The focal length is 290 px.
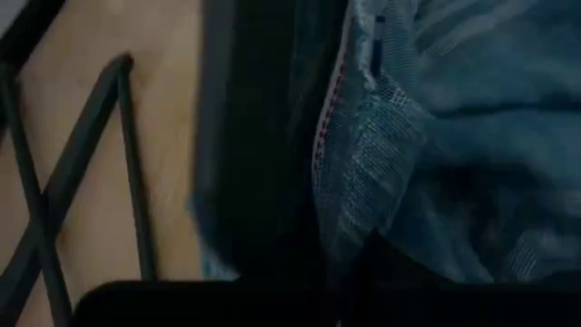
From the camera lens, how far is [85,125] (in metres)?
0.248

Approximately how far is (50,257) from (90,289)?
0.037m

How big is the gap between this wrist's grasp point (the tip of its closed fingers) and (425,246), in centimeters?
4.6

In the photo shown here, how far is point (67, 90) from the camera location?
0.900 feet

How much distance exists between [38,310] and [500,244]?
0.273m

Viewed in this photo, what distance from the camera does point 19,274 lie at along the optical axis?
0.668ft

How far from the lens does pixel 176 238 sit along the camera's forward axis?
7.93 inches

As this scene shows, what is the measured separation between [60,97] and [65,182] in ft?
0.313

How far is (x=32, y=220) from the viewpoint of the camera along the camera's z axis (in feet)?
0.701

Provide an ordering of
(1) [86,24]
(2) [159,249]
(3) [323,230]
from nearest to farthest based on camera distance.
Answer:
1. (3) [323,230]
2. (2) [159,249]
3. (1) [86,24]

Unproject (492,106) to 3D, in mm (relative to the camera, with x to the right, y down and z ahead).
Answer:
(95, -29, 138)

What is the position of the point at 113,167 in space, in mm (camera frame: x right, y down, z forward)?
(-143, 1, 232)

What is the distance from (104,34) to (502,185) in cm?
36.2

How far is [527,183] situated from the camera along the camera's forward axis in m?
0.118

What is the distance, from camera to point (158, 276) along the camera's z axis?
0.631ft

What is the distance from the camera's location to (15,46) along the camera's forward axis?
1.015ft

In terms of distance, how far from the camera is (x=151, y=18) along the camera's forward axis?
0.297m

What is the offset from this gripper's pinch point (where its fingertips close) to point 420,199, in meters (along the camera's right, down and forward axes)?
(0.046, -0.005, 0.020)

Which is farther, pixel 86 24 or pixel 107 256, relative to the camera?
pixel 86 24

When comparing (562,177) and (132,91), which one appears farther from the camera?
(132,91)

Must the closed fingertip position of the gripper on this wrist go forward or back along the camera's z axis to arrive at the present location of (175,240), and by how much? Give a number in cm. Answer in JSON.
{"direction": "forward", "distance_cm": 9.2}

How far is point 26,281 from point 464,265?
0.892 ft

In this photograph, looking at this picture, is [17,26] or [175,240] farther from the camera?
[17,26]

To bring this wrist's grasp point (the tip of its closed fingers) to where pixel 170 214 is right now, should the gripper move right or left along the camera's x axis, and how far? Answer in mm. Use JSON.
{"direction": "left", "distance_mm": 98}

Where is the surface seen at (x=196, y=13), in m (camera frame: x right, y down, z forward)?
(-0.096, -0.153, 0.290)

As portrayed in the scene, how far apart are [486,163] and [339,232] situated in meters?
0.088

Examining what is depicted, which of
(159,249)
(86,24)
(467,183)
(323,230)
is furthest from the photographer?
(86,24)
